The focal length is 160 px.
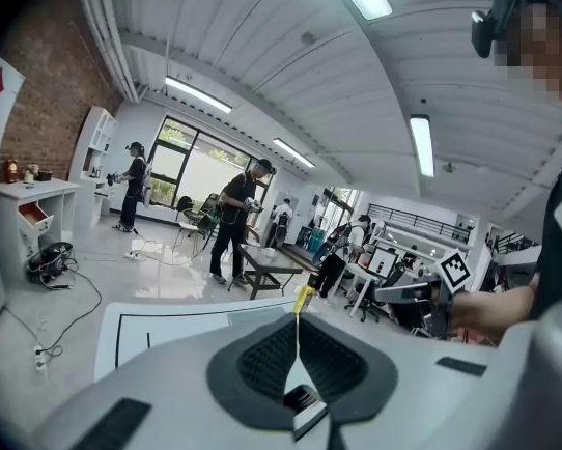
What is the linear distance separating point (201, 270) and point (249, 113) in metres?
3.080

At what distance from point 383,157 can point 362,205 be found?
9.055ft

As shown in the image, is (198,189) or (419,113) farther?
(198,189)

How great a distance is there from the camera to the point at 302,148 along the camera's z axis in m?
3.481

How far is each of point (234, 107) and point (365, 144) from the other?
8.644ft

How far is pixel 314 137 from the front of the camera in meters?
2.957

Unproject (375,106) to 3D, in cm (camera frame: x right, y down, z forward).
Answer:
(114.9, -153.7, 152.8)

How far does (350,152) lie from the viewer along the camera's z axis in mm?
2844

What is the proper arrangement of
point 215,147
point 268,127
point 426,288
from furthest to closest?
1. point 215,147
2. point 268,127
3. point 426,288

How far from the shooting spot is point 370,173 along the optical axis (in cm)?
334.0

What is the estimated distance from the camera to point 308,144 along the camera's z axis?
10.006 ft

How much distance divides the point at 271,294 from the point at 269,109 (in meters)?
3.011

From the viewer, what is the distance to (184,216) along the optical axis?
362.1cm

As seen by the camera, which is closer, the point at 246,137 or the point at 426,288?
the point at 426,288

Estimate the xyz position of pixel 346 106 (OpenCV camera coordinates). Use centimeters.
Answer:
(86.0, -165.7, 178.0)

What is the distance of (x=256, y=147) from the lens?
425.8 centimetres

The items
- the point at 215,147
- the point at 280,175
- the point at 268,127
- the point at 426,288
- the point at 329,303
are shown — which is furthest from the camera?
the point at 280,175

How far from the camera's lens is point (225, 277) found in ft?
7.346

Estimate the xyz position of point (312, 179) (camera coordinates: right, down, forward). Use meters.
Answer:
(1.006, -1.477, 4.938)

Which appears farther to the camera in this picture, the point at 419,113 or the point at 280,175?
the point at 280,175

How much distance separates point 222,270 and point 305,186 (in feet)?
12.796

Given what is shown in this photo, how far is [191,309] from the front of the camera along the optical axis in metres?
0.433

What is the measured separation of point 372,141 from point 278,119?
1664mm
